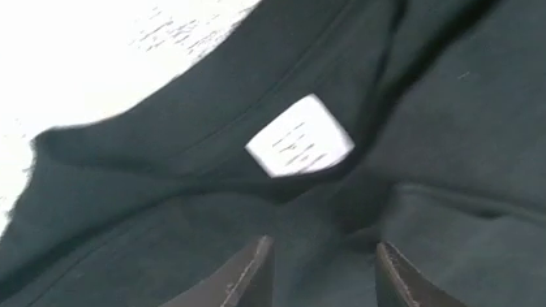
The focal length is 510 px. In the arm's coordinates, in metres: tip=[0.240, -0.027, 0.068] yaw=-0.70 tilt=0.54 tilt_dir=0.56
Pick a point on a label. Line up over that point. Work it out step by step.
Label: pixel (304, 141)
Spot straight below the gripper: (298, 191)
Offset right in the image ≈ 0.002 m
Offset up in the image ≈ 0.019 m
Image right, in the arm's axes = (cos(yaw), sin(yaw)) = (cos(-0.70), sin(-0.70)) = (0.765, -0.644)
Image up, in the arm's axes = (-sin(yaw), cos(yaw)) = (0.644, 0.765)
Move = offset right × image right + offset up × image up = 0.002 × (0.765, -0.644) + 0.019 × (0.644, 0.765) = (0.014, 0.013) m
New position = tip + move = (0.240, -0.027) + (0.014, 0.013) = (0.254, -0.014) m
Distance to move = √(0.014² + 0.013²) = 0.019 m
Already lined up (within 0.02 m)? 0.019 < 0.02, so yes
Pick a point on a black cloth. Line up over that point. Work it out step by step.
Black cloth: pixel (524, 43)
Spot straight below the gripper: (298, 191)
Offset right in the image ≈ 0.083 m
Offset up in the image ≈ 0.054 m
Image right, in the arm's axes = (cos(yaw), sin(yaw)) = (cos(-0.70), sin(-0.70)) = (0.765, -0.644)
Image up, in the arm's axes = (-sin(yaw), cos(yaw)) = (0.644, 0.765)
Move = offset right × image right + offset up × image up = 0.083 × (0.765, -0.644) + 0.054 × (0.644, 0.765) = (0.098, -0.012) m
New position = tip + move = (0.240, -0.027) + (0.098, -0.012) = (0.338, -0.039) m
Distance to move = √(0.098² + (-0.012)²) = 0.099 m
Already lined up (within 0.02 m)? 0.099 ≥ 0.02, so no
